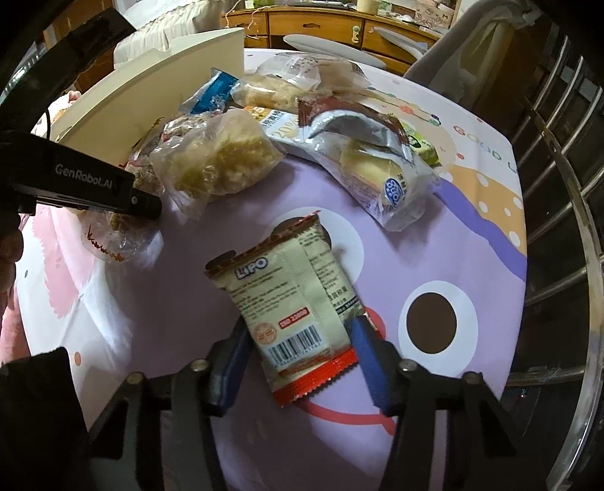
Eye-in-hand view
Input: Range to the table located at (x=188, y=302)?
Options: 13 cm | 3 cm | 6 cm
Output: 13 cm
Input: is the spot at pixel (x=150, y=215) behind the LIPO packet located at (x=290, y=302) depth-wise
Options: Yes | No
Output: Yes
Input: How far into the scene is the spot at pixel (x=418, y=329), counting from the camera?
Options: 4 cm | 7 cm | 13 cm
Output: 13 cm
